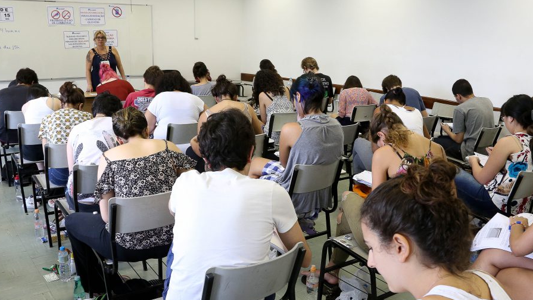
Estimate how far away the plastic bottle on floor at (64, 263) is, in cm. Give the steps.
Opposite edges: (62, 246), (65, 281)
Actual size ≈ 23.9 cm
Size in the image = √((65 - 62)² + (281 - 246)²) = 35 px
Focal length ≈ 450 px
Distance = focal length · actual size / size in the image = 450 · 23.9 / 35 = 307.3 cm
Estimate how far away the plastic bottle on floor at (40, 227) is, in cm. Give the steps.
Opposite edges: (37, 208), (41, 241)
Actual size ≈ 26.5 cm
Size in the image = √((41 - 37)² + (241 - 208)²) = 33 px
Distance = focal length · actual size / size in the image = 450 · 26.5 / 33 = 361.4 cm
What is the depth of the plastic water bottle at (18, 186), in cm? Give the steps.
Opposite edges: (15, 175), (19, 201)
Actual size ≈ 27.6 cm
Size in the image = √((19 - 15)² + (201 - 175)²) = 26 px
Distance = focal length · actual size / size in the image = 450 · 27.6 / 26 = 477.7 cm
